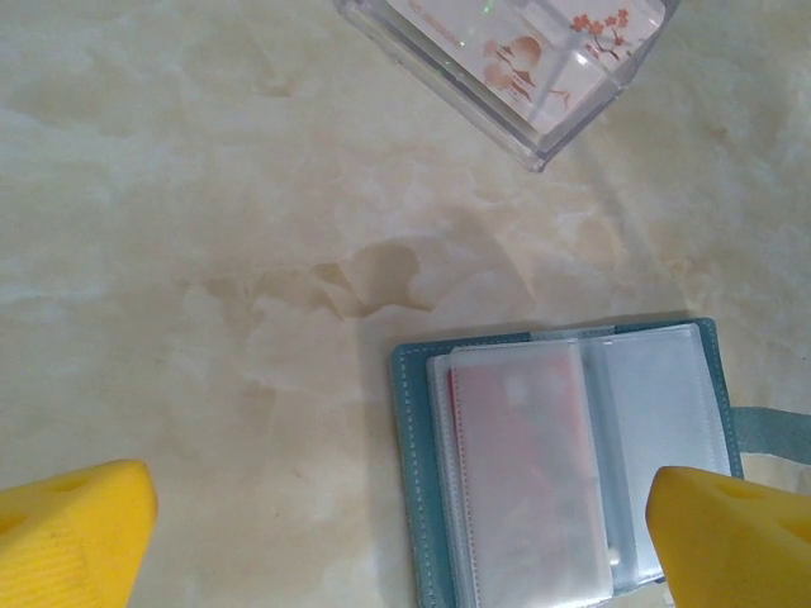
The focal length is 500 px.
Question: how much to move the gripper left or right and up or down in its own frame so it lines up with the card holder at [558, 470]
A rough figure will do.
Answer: Right 0.06 metres; down 0.06 metres.

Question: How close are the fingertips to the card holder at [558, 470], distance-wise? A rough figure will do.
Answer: Roughly 0.11 metres.

